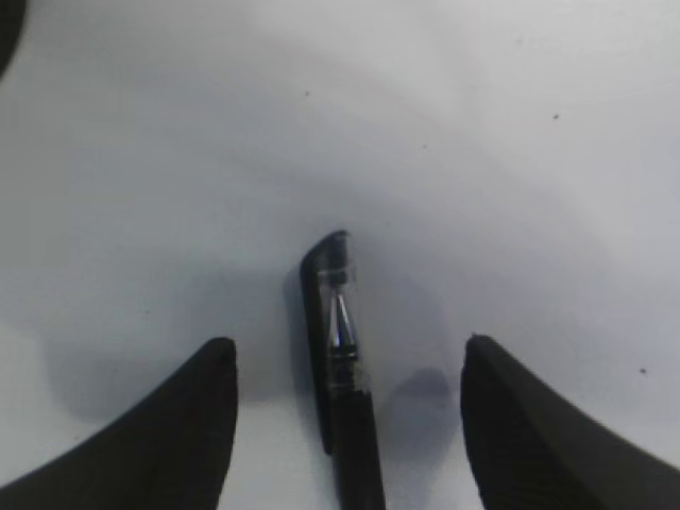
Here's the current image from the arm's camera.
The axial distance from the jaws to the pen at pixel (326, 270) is 1 centimeter.
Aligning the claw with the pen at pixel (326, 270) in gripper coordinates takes 0.6 cm to the left and 2.2 cm up.
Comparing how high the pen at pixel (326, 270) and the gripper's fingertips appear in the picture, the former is higher.
